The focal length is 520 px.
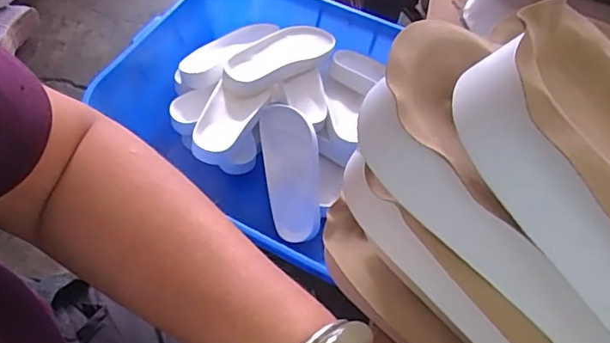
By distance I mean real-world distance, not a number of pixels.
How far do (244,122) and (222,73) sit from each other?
112 millimetres

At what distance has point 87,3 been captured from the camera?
56.41 inches

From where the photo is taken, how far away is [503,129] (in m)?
0.168

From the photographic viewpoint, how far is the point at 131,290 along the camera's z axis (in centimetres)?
27.9

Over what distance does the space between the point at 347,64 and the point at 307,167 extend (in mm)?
248

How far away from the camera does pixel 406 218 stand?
22.0 cm

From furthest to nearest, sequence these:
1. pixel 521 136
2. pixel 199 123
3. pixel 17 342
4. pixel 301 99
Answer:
pixel 301 99 → pixel 199 123 → pixel 17 342 → pixel 521 136

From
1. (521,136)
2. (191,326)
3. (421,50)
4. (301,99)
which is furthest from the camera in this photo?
(301,99)

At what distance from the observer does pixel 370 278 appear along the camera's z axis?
0.295m

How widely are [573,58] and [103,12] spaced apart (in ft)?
4.757

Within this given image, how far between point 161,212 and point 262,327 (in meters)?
0.085

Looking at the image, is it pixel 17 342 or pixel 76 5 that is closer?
pixel 17 342

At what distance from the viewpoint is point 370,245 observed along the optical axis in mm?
312

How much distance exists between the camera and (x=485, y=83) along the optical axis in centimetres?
18.2

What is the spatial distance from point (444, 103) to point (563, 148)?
0.233 ft

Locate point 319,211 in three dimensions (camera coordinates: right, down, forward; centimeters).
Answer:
(2.4, 6.8, 89.9)

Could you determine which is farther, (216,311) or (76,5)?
(76,5)

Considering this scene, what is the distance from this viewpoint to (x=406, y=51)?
203 millimetres

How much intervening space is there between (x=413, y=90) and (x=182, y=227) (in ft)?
0.468

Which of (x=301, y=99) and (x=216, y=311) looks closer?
(x=216, y=311)

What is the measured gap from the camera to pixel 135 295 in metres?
0.280

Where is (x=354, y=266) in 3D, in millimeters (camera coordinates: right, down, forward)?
(28, 54, 297)

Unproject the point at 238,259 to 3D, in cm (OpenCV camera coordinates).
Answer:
(-3.4, 4.5, 26.5)
